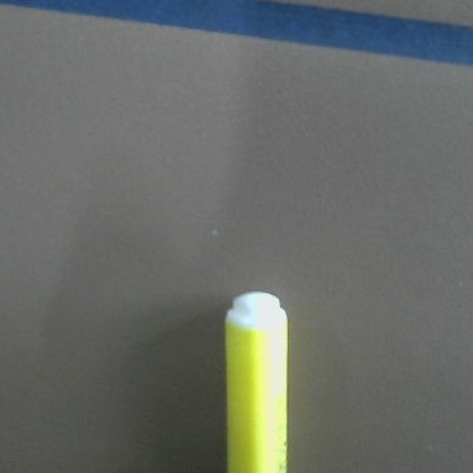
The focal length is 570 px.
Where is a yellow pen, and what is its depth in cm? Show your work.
Location: (256, 327)
Edge pixels: (227, 382), (285, 382)
Apparent size = 285 - 227 = 58 px
Real size ≈ 1.5 cm
Distance from the camera = focal length × real size / apparent size = 570 × 1.5 / 58 = 14.7 cm
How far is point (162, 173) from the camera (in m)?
0.158
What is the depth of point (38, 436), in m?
0.162
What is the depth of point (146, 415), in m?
0.161
